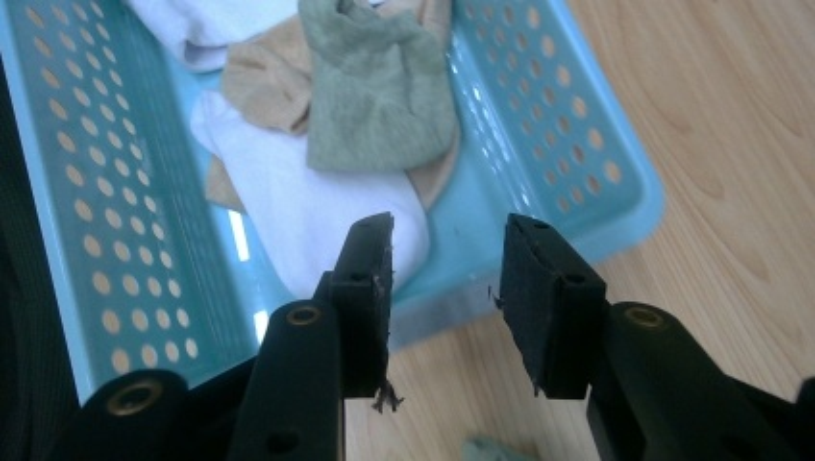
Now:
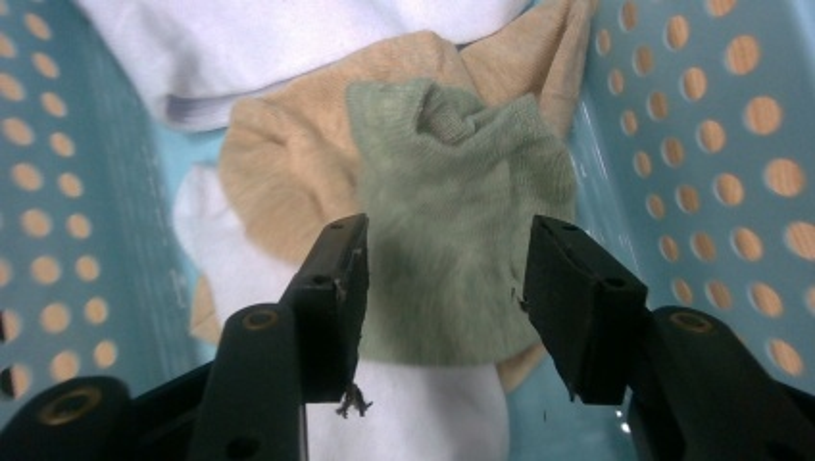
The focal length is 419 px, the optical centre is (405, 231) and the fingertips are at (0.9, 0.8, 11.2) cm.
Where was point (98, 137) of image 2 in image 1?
[134, 81]
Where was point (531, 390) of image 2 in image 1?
[444, 213]
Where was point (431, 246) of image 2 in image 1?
[357, 93]
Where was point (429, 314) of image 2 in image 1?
[360, 135]
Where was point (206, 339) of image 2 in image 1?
[217, 200]
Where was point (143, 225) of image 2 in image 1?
[168, 136]
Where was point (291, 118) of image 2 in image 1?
[267, 51]
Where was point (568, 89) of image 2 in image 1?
[439, 16]
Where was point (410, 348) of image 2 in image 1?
[350, 157]
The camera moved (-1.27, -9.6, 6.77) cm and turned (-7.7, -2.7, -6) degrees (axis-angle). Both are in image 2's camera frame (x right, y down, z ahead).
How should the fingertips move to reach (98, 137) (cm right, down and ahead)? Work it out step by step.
Match in image 1: (134, 81)
Lens distortion: small
With the camera's turn undone = (134, 81) rotated by (7.7, 2.7, 6) degrees = (166, -9)
Disparity in y = -9 - 137 = -146 px
Pixels from centre = -9 - 231 = -240 px
Depth = (focal length * move down - pixels from centre * move ahead) / disparity = (419 * (-9.6) - (-240) * 6.77) / (-146) = (-4022.4 - (-1624.8)) / (-146) = -2397.6 / (-146) = 16.4 cm
Right of the camera ≈ -12.2 cm
Down from the camera ≈ -3.7 cm
Offset = (right, down, depth) - fingertips = (-12.2, -3.7, 16.4) - (0.9, 0.8, 11.2) = (-13.1, -4.5, 5.2) cm
Would closing now pinch that exact spot? no
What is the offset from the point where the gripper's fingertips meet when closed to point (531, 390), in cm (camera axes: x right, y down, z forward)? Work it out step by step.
Match in image 1: (444, 213)
Lens distortion: small
With the camera's turn undone = (444, 213) rotated by (7.7, 2.7, 6) degrees = (469, 161)
Disparity in y = 161 - 390 = -229 px
Pixels from centre = 161 - 231 = -70 px
Depth = (focal length * move down - pixels from centre * move ahead) / disparity = (419 * (-9.6) - (-70) * 6.77) / (-229) = (-4022.4 - (-473.9)) / (-229) = -3548.5 / (-229) = 15.5 cm
Right of the camera = (x - centre x) * depth / focal length = (531 - 405) * 15.5 / 419 = 4.7 cm
Down from the camera = (y - centre y) * depth / focal length = (390 - 231) * 15.5 / 419 = 5.9 cm
Offset = (right, down, depth) - fingertips = (4.7, 5.9, 15.5) - (0.9, 0.8, 11.2) = (3.8, 5.1, 4.3) cm
Would closing now pinch that exact spot? no
